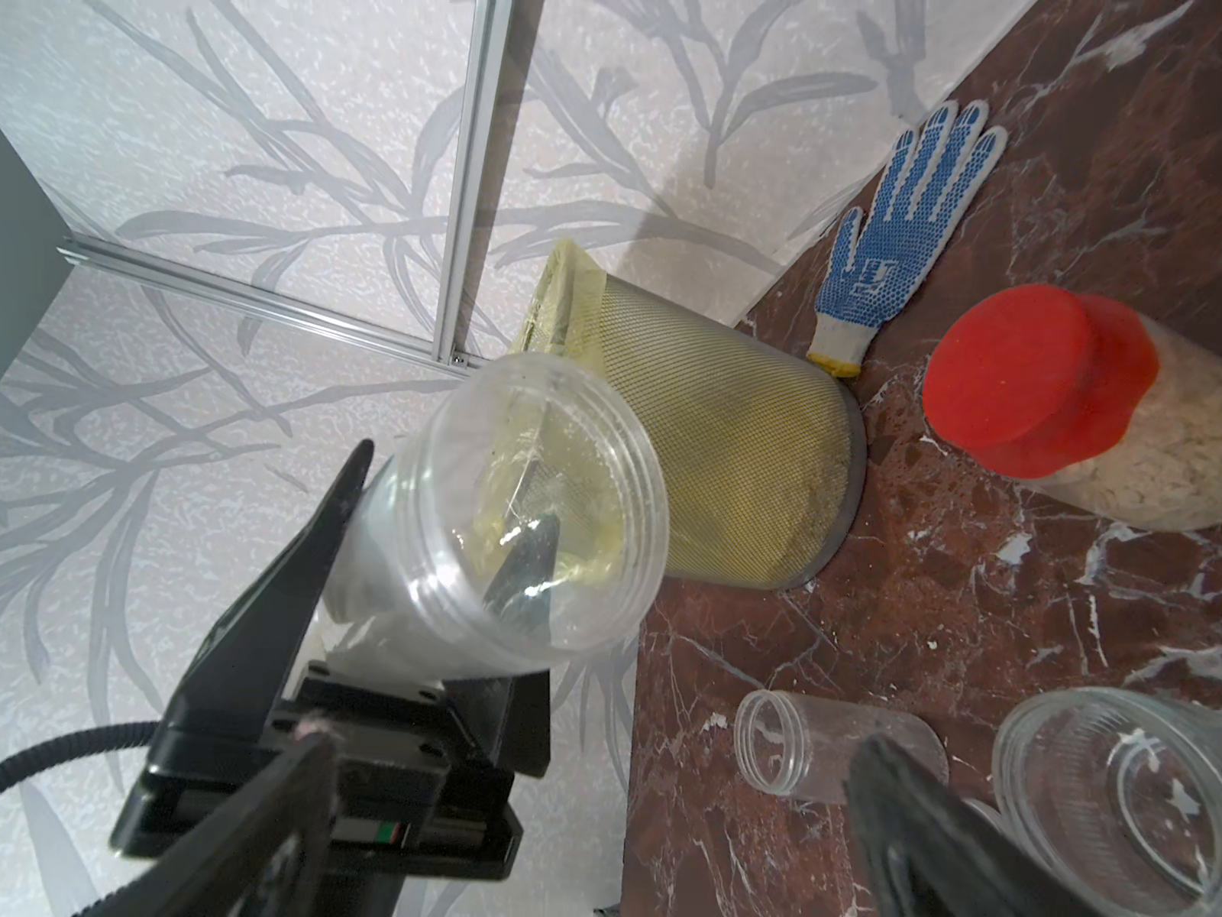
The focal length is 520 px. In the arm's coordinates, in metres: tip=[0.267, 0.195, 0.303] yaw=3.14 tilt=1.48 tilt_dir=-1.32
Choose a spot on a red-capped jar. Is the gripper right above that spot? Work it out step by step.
Red-capped jar: at (1075, 396)
Spot straight below the gripper: right of the image
Gap right in the image: about 0.053 m (measured parallel to the ground, though from here the point appears left of the landing spot)
Gap up in the image: about 0.116 m
Image right, in the arm's axes = (cos(yaw), sin(yaw)) = (cos(3.14), sin(3.14)) = (-1.000, 0.002)
Image up, in the arm's axes = (-sin(yaw), cos(yaw)) = (-0.002, -1.000)
Move = gap right * image right + gap up * image up = 0.053 * (-1.000, 0.002) + 0.116 * (-0.002, -1.000) = (-0.053, -0.116) m
New position = tip + move = (0.267, 0.195) + (-0.053, -0.116) = (0.214, 0.079) m
Distance to move = sqrt((-0.053)^2 + (-0.116)^2) = 0.128 m
Lined up (within 0.02 m)? 0.128 >= 0.02, so no
